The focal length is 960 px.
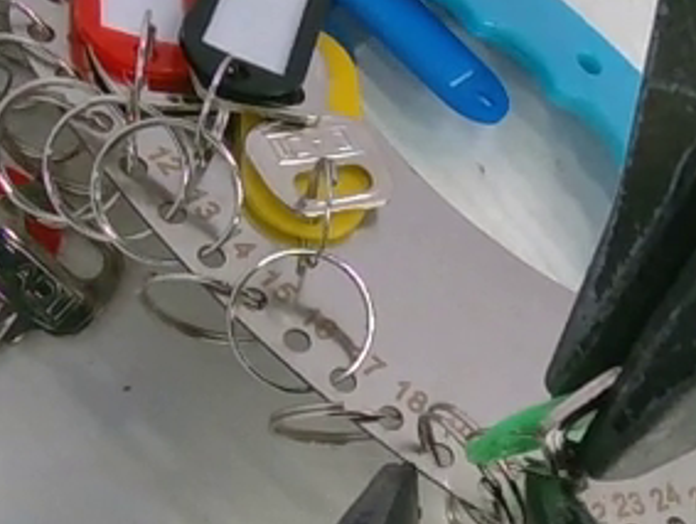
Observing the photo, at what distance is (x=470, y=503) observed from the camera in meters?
0.14

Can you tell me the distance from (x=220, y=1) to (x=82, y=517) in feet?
0.29

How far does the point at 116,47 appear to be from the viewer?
164 mm

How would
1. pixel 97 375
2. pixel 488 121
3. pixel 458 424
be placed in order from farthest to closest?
pixel 488 121 > pixel 97 375 > pixel 458 424

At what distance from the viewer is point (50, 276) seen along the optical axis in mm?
169

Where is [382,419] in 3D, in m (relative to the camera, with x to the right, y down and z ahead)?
(0.005, 0.024, 0.147)

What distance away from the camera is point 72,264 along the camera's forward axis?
0.17 m

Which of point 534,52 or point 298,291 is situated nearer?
point 298,291

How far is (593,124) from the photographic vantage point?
217mm

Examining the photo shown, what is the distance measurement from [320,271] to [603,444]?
0.212 ft

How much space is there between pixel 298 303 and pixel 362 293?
0.01 meters

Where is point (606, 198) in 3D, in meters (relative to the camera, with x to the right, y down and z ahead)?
(0.060, -0.015, 0.220)

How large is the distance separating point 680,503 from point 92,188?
0.367 ft

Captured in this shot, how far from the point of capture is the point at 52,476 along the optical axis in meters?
0.16

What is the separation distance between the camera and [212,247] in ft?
0.51

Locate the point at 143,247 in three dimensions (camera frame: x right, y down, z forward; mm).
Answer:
(-33, -2, 163)

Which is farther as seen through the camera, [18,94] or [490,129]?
[490,129]

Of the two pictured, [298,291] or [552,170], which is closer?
[298,291]

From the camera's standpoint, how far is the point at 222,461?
17.1 centimetres

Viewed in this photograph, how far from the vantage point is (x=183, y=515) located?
16.6 cm

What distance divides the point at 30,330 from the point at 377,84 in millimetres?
87

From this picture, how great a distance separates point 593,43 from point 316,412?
110 millimetres

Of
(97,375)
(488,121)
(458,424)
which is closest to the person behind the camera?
(458,424)
